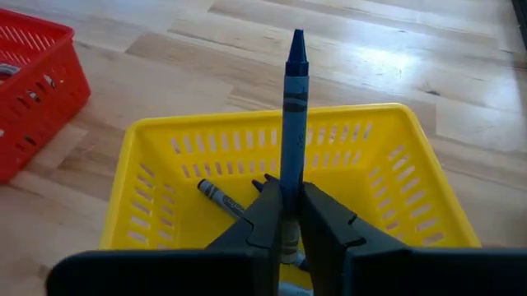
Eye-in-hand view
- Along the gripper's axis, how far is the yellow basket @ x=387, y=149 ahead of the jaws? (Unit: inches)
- 2 in forward.
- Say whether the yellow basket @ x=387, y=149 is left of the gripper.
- No
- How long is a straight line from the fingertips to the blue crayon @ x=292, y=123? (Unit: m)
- About 0.03 m from the blue crayon @ x=292, y=123.
